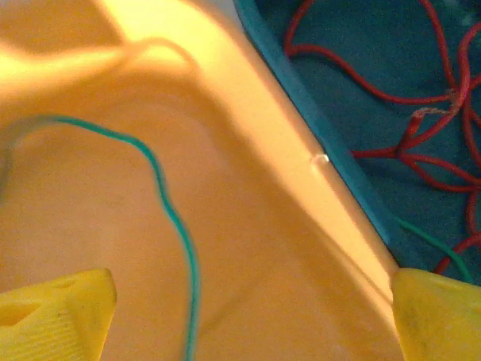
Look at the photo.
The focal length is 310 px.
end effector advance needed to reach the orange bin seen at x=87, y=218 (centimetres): 4.8
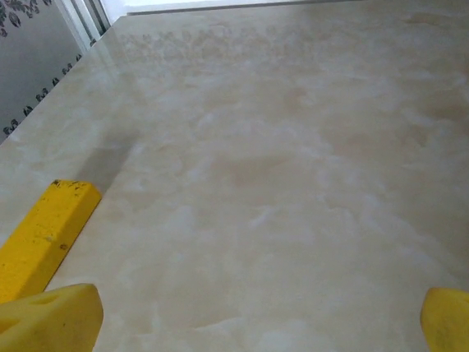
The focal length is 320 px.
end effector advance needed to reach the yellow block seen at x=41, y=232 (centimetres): 8.0
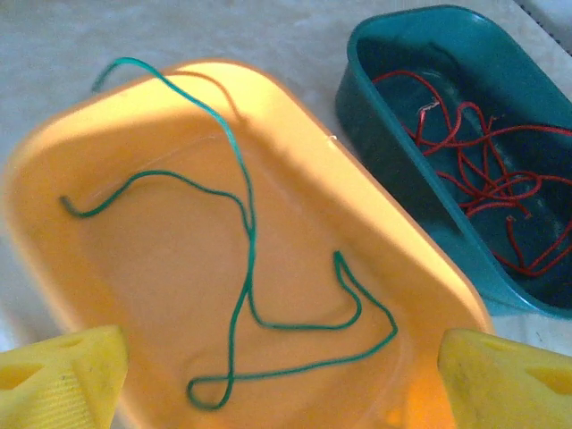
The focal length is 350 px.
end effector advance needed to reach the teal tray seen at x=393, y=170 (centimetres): 16.4
